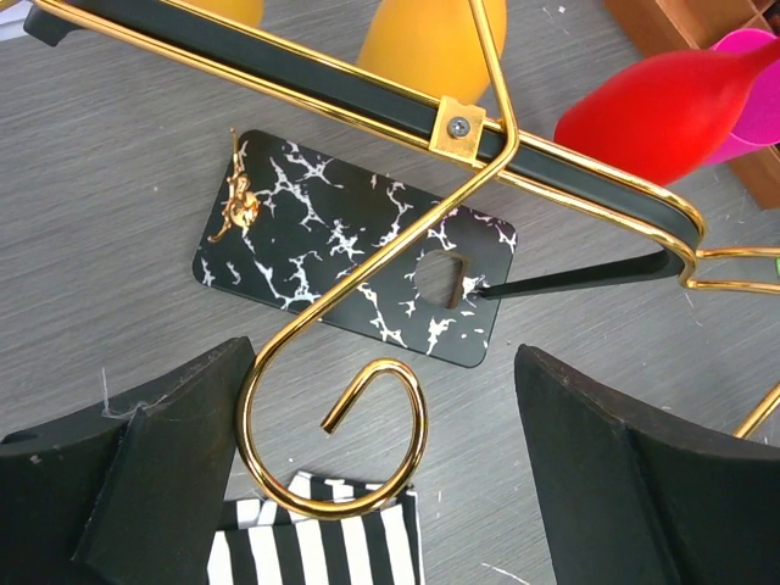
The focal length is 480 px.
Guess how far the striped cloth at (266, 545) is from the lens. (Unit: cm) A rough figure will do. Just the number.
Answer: 39
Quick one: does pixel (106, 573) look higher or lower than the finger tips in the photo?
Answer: lower
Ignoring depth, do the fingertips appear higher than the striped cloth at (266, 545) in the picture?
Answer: yes
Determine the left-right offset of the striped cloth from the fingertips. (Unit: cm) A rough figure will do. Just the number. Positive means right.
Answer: -10
